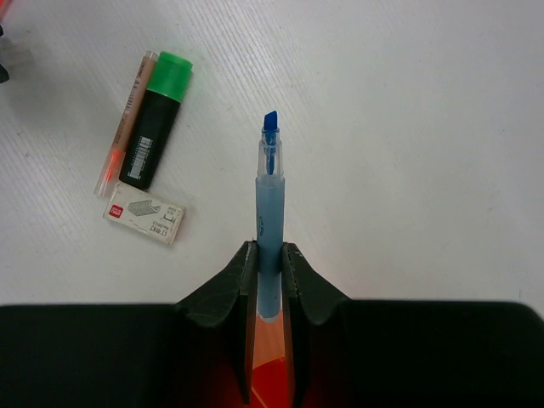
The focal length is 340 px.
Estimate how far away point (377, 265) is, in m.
0.294
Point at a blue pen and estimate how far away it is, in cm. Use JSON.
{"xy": [270, 200], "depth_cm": 12.2}
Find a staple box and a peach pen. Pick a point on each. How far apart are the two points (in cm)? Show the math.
Staple box: at (144, 218), depth ≈ 25.4 cm
Peach pen: at (123, 127), depth ≈ 25.4 cm
Difference in the image plane ≈ 7.1 cm
Depth difference = 25.4 − 25.4 = 0.0 cm
Straight-line distance = √(difference in the image plane² + depth difference²) = √(7.1² + 0.0²) = 7.1 cm
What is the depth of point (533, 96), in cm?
30.4
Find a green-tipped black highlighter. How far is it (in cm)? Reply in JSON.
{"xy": [155, 127], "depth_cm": 25.3}
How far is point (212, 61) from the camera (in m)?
0.269
